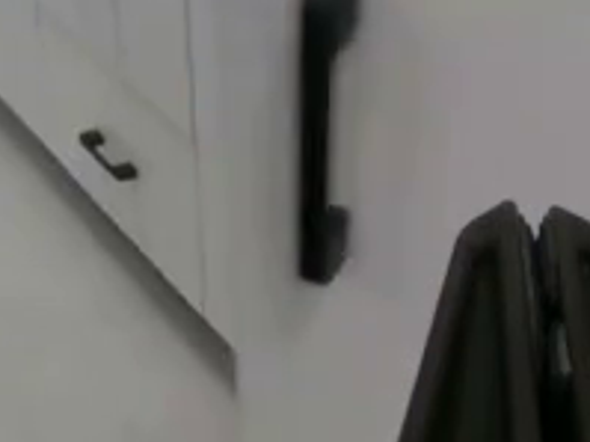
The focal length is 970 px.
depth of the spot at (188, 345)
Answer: 1.141 meters
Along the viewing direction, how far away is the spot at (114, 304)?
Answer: 1.203 meters
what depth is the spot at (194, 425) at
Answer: 1.041 meters
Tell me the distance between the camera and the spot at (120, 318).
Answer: 1.183 meters
